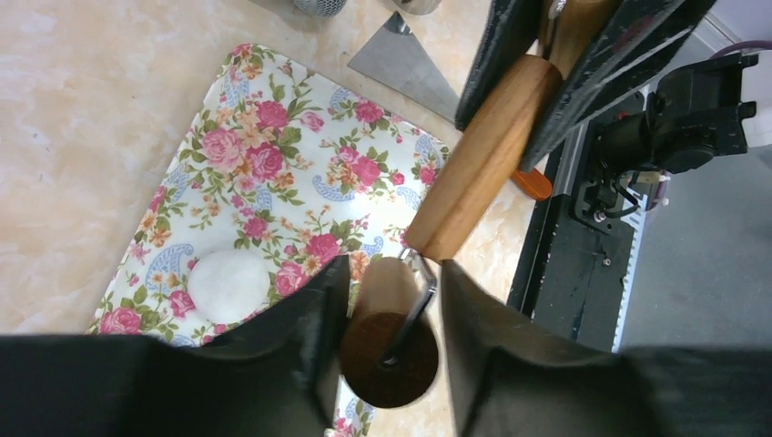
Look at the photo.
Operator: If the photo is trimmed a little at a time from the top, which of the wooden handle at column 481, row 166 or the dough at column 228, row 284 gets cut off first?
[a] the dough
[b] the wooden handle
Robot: b
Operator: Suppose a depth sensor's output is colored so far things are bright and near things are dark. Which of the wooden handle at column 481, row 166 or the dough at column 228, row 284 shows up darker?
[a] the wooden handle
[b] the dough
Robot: a
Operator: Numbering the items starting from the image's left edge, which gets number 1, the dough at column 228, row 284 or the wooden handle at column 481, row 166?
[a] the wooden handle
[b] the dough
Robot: b
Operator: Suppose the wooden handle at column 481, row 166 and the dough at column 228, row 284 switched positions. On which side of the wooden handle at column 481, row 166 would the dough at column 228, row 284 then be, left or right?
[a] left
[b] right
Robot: b
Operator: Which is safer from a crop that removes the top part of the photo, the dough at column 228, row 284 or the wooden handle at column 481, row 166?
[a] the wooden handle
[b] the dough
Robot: b
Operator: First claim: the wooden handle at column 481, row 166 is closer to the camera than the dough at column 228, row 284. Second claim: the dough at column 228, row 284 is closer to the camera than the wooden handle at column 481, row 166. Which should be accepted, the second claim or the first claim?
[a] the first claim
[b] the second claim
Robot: a
